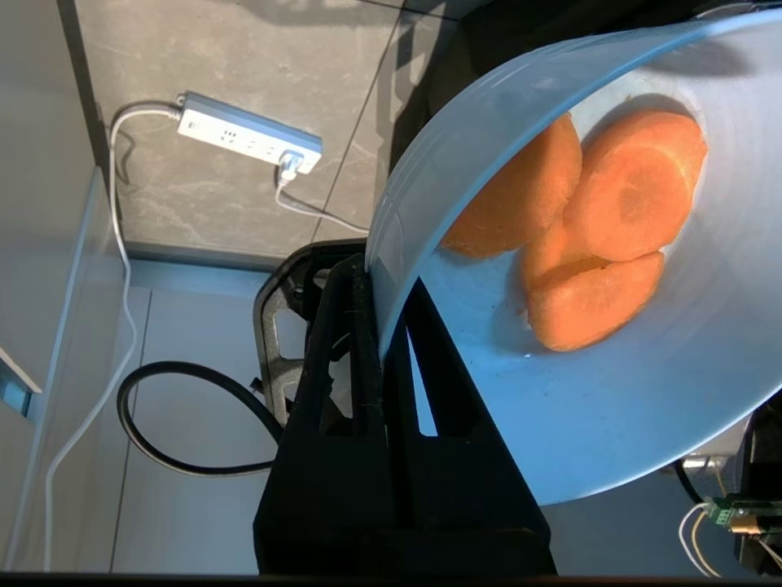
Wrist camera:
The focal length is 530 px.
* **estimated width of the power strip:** 6 cm.
